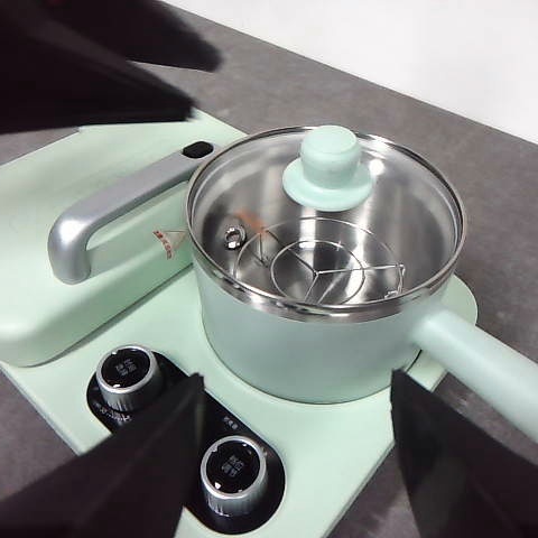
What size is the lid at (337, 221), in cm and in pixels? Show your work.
True size ≈ 15.3 cm
Edge pixels: (187, 219), (464, 223)
Size in the image = √((464 − 187)² + (223 − 219)²) = 277 px
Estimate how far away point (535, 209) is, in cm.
53.0
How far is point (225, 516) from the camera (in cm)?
25.2
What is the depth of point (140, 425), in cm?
9.4
